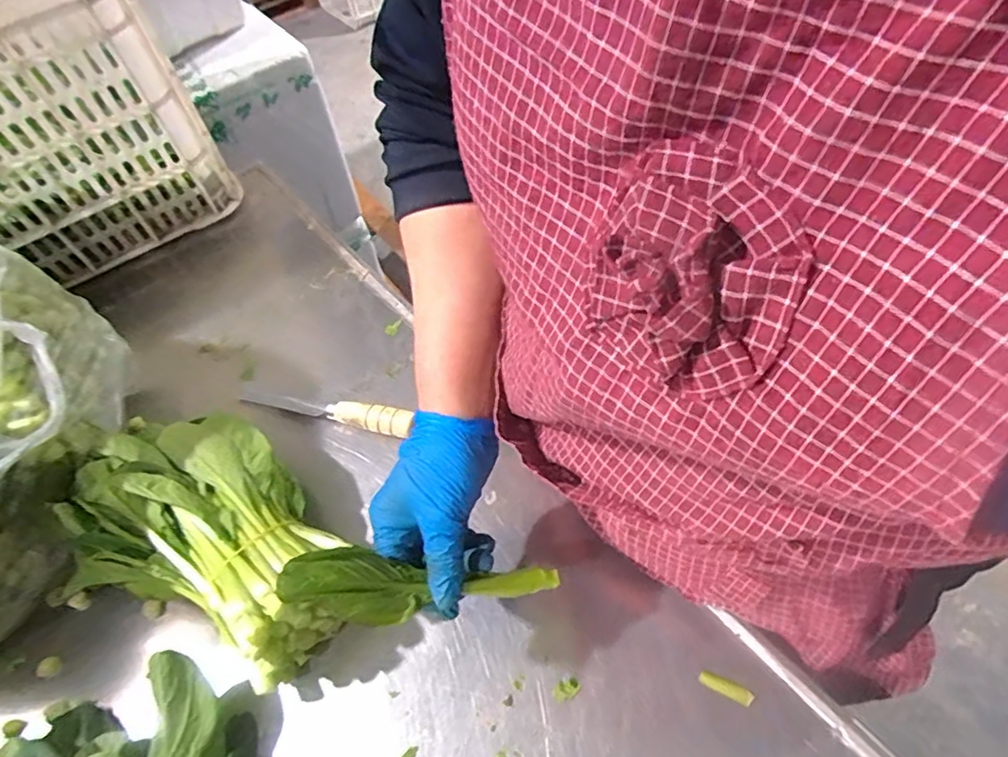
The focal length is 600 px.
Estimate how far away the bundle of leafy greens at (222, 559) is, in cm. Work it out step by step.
Edge pixels: (72, 544), (346, 544)
Real size ~ 22.1 cm
Size in pixels = 346 - 72 = 274 px
Distance = focal length * real size / size in pixels = 600 * 22.1 / 274 = 48.4 cm
